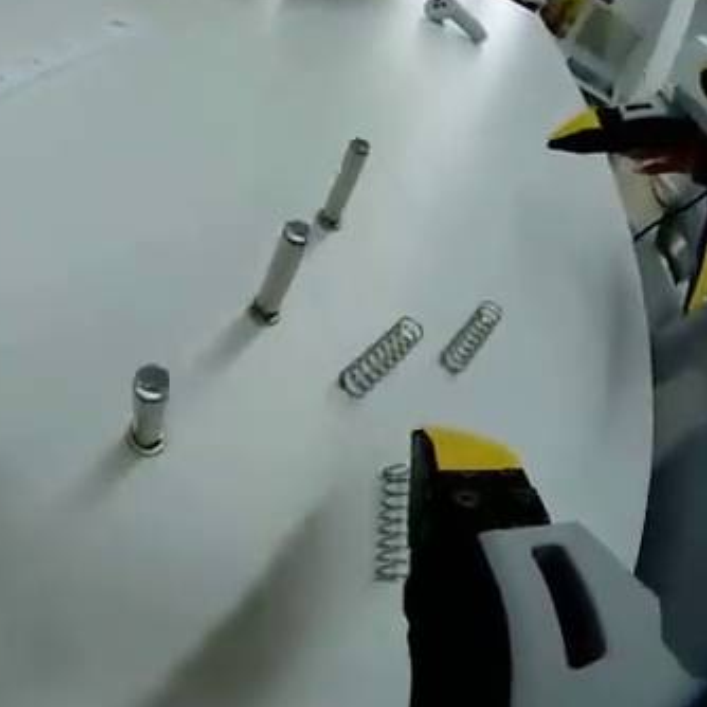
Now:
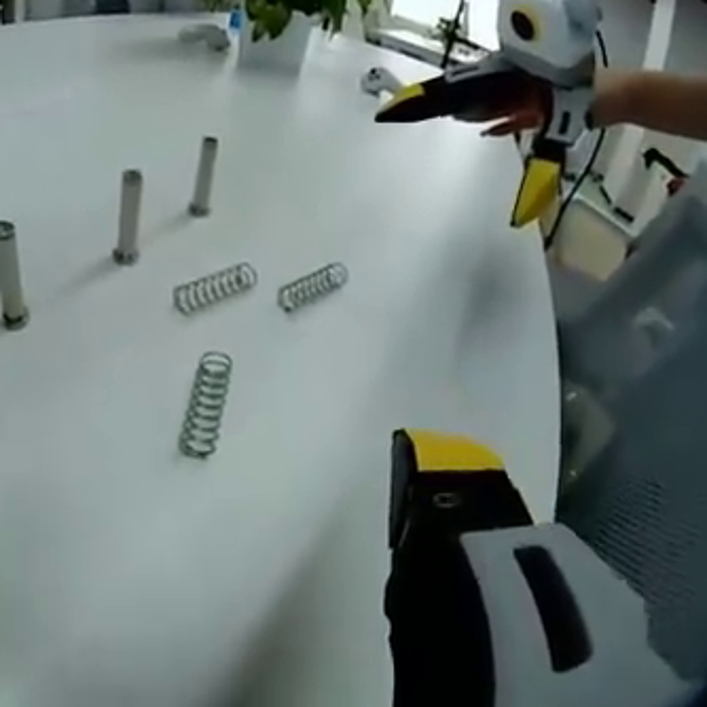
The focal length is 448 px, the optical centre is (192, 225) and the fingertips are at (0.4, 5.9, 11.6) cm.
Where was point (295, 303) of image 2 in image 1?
[460, 363]
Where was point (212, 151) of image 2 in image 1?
[361, 158]
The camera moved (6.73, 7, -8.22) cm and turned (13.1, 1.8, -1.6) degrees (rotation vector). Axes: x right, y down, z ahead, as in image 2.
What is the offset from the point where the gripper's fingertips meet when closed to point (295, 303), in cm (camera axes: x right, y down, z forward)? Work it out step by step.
In image 1: (460, 363)
Lens distortion: too large to triangulate
Depth: about 25.6 cm
Right of the camera: about 6.1 cm
Down from the camera: about 4.6 cm
Offset = (right, down, depth) - fingertips = (6.1, 4.6, 25.6) - (0.4, 5.9, 11.6) = (5.7, -1.3, 14.0) cm
Between the fingers? no
